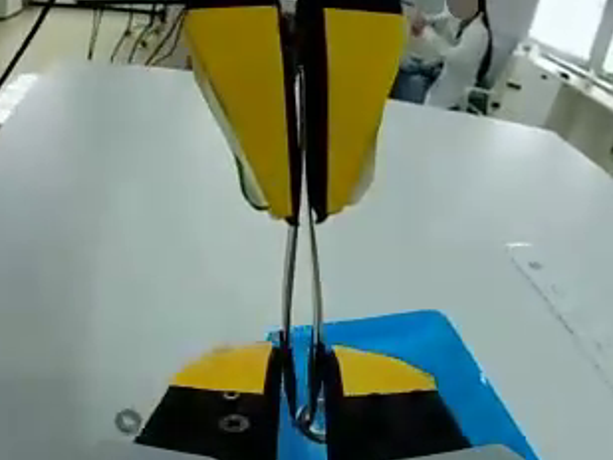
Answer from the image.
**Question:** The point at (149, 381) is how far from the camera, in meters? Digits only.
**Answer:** 0.23

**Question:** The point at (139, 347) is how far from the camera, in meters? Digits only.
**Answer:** 0.25

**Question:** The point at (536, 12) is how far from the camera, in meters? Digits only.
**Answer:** 3.59

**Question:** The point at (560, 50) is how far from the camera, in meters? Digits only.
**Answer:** 4.22

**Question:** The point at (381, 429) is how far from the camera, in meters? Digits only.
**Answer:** 0.07

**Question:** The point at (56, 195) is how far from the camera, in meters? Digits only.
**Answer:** 0.34

